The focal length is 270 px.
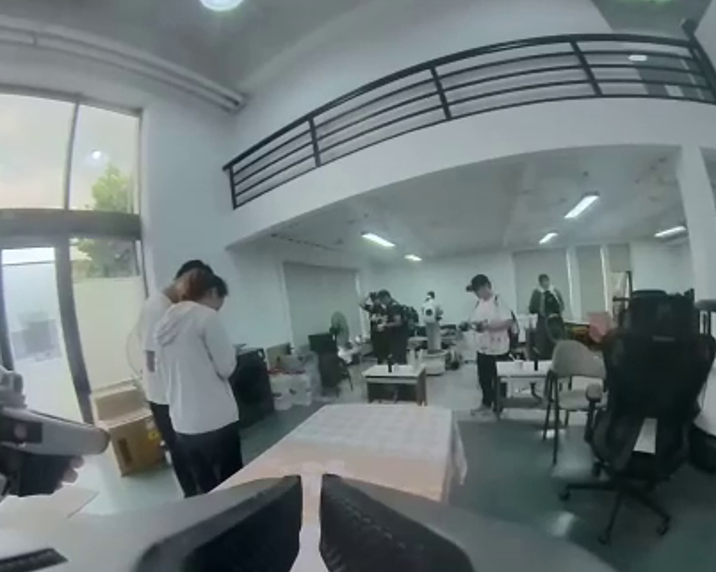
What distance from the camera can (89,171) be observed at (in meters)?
2.171

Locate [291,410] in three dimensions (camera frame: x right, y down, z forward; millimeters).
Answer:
(-836, 1588, 3079)

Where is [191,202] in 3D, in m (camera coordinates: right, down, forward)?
(-2.177, -1.210, 3.172)

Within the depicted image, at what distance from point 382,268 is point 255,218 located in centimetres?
363.8

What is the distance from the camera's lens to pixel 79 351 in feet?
5.800

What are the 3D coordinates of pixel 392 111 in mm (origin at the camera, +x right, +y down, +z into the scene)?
(420, -1936, 2817)

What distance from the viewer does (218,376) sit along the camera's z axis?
1064mm

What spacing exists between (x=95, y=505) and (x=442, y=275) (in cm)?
653.5

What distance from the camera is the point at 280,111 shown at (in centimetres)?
345.6

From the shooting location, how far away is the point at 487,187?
3.309 metres

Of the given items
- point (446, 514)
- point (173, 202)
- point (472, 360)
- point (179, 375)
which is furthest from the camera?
point (472, 360)

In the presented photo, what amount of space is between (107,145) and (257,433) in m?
4.012

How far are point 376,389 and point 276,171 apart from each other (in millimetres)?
3058

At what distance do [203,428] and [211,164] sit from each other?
387.9 cm

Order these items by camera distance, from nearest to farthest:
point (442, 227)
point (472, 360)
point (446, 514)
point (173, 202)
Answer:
point (446, 514) < point (173, 202) < point (442, 227) < point (472, 360)

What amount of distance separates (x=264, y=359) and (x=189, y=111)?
382.1 cm

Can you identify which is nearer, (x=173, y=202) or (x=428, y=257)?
(x=173, y=202)

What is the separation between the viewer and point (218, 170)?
364.9cm

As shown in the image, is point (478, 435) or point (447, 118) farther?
point (447, 118)

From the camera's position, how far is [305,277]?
5.426m

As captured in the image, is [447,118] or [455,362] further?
[455,362]

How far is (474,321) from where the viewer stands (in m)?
2.996

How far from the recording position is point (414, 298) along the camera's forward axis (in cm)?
632.0
